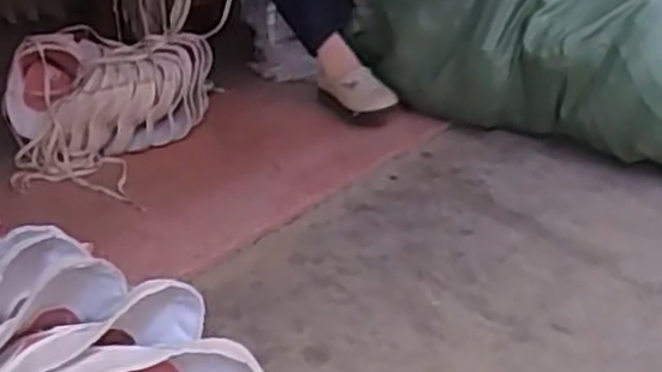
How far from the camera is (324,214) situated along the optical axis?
1.511 m

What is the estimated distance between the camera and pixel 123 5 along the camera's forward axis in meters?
2.194

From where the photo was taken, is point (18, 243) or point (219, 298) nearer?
point (18, 243)

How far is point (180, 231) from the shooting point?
1.408 metres

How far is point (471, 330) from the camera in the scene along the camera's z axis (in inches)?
49.17

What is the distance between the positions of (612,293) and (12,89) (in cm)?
113.1

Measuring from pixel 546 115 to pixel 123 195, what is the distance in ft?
2.717

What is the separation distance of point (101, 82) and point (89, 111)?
2.42 inches

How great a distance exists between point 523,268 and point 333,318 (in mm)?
335

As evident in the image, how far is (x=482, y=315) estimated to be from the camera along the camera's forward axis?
128.1cm

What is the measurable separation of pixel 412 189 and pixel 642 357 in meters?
0.534

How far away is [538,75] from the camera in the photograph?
5.475 ft

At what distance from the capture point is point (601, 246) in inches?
58.21

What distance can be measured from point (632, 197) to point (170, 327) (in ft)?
3.865

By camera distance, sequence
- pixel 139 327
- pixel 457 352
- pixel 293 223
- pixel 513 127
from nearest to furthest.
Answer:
pixel 139 327, pixel 457 352, pixel 293 223, pixel 513 127

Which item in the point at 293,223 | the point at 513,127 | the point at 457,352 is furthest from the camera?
the point at 513,127

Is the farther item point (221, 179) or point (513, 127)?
point (513, 127)

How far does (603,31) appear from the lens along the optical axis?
1590mm

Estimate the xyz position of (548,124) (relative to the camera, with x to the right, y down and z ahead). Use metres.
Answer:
(0.421, -0.120, 1.760)

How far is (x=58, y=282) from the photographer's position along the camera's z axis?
701 millimetres

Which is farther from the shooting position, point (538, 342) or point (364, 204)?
point (364, 204)

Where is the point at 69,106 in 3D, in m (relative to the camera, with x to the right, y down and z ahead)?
(-0.504, -0.154, 1.632)

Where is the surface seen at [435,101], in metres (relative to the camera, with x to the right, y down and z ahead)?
(0.216, -0.178, 1.869)
